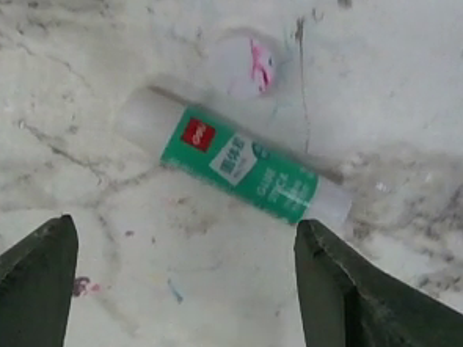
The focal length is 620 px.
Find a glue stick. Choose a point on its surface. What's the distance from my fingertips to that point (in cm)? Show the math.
Where the fingertips would meet: at (183, 232), depth ≈ 14.9 cm
Glue stick: at (193, 140), depth ≈ 19.8 cm
Ahead = object depth - fingertip depth = 19.8 - 14.9 = 4.9 cm
Right of the fingertips ≈ 0.2 cm
Down from the fingertips ≈ -2.3 cm
Distance = √(ahead² + right² + down²) = √(4.9² + 0.2² + (-2.3)²) = 5.4 cm
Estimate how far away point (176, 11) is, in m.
0.194
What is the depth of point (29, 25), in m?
0.200
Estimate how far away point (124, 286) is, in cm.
22.8
